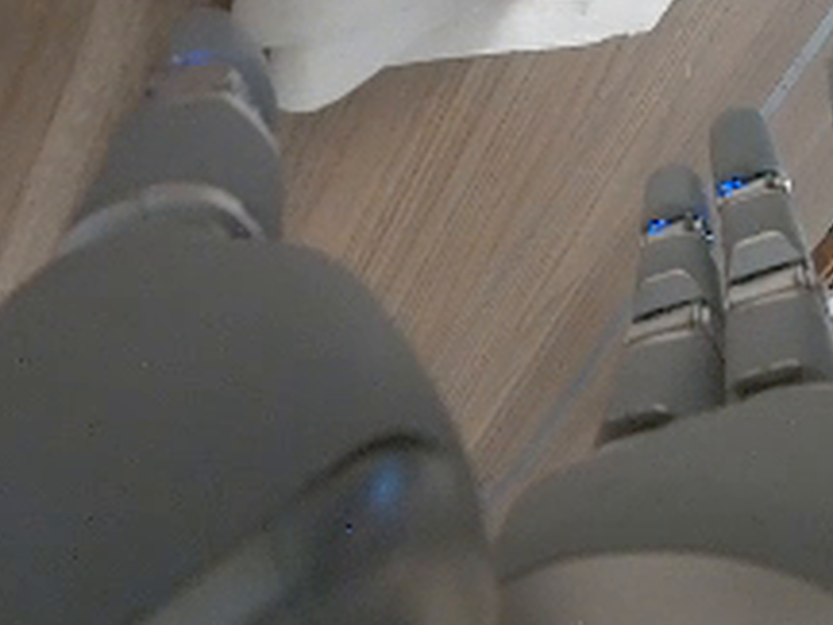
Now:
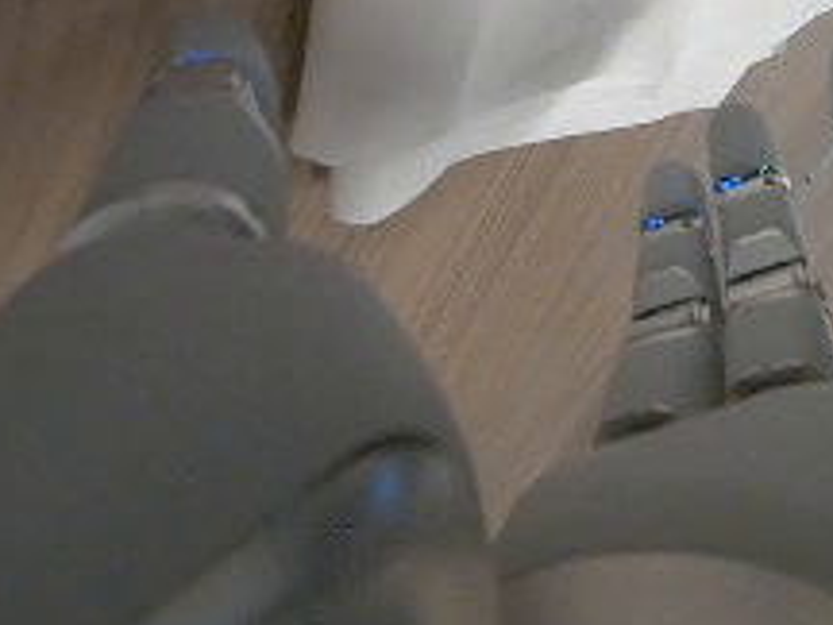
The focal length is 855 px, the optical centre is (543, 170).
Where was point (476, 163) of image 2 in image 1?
[415, 71]
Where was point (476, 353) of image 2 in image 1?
[426, 273]
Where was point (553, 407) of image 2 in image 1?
[506, 339]
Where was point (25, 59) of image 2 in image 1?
out of view
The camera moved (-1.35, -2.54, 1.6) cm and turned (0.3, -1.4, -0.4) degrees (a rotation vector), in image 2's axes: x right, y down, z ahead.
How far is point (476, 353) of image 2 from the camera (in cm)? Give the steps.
Match in image 1: (426, 273)
Lens distortion: small, but non-square pixels can throw off triangulation
Depth ≈ 33.5 cm
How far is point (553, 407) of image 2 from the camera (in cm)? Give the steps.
Match in image 1: (506, 339)
Lens distortion: small, but non-square pixels can throw off triangulation
Depth ≈ 42.2 cm
